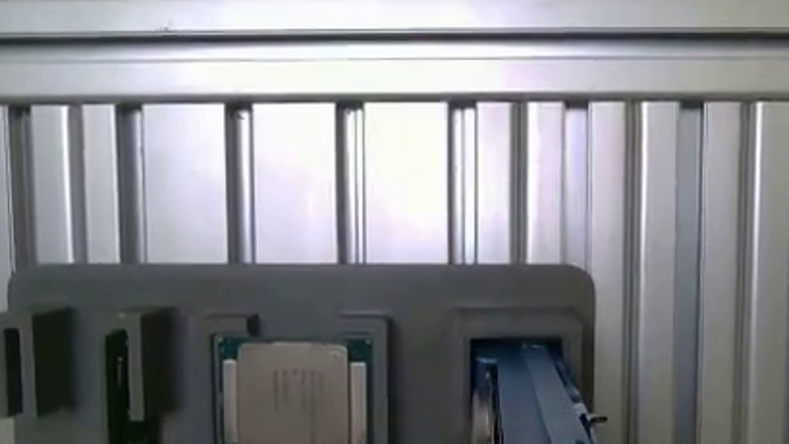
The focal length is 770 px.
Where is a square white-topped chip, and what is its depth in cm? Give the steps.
Location: (292, 385)
Edge pixels: (236, 404), (348, 404)
Size in the image = 348 - 236 = 112 px
Actual size ≈ 3.7 cm
Depth = focal length × actual size / size in the image = 770 × 3.7 / 112 = 25.4 cm
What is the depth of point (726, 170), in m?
0.267
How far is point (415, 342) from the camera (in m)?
0.263
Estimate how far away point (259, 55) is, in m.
0.266
